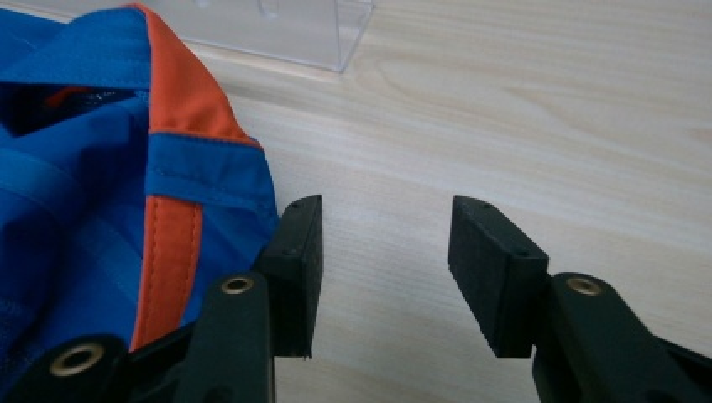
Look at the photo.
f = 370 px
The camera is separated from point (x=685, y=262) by 14.1 cm.
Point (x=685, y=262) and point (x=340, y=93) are 16.6 cm apart.
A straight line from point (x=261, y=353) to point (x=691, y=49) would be 26.7 cm long.
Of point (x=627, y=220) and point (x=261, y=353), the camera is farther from point (x=627, y=220).
